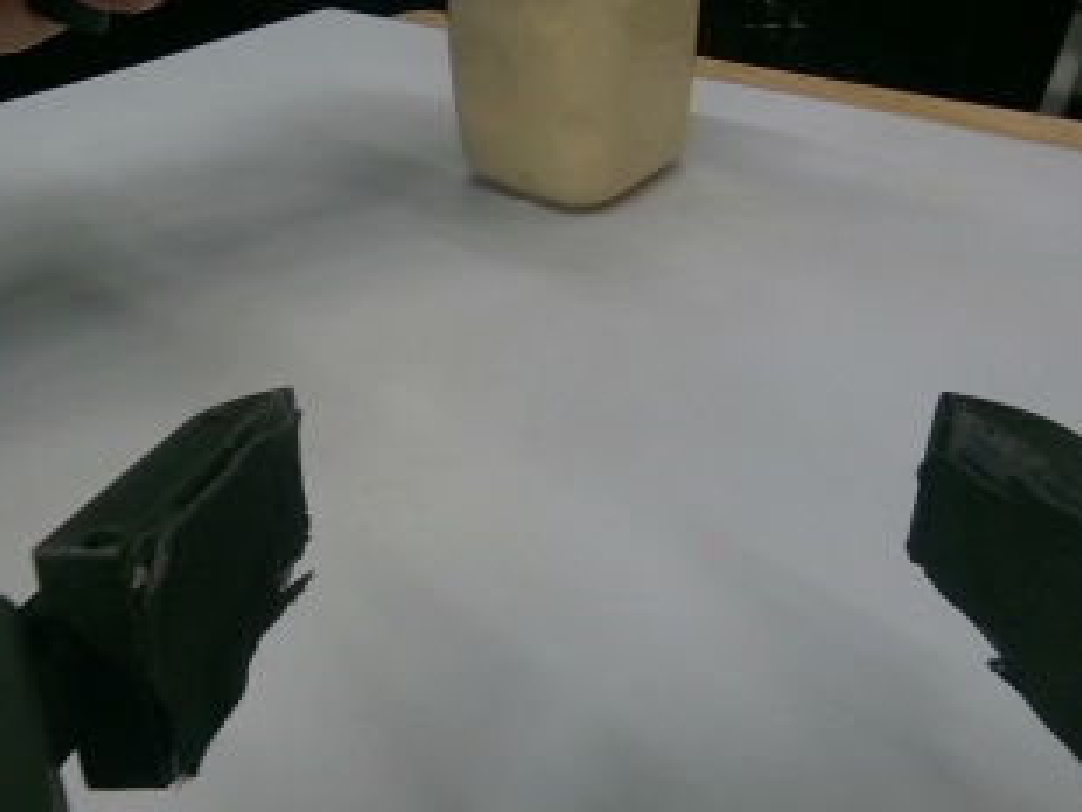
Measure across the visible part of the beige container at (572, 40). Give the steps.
Physical span ≈ 9.6 cm
Opposite edges: (456, 89), (688, 89)
Span in pixels = 688 - 456 = 232 px
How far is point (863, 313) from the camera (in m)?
0.25
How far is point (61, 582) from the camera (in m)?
0.06
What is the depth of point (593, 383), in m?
0.23
